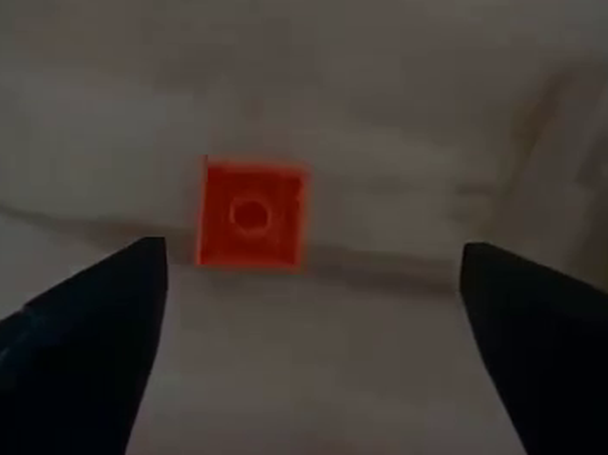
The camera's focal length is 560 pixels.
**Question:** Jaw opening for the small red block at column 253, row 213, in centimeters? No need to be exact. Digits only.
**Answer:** 3

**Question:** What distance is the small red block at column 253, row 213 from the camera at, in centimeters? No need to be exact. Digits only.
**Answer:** 17

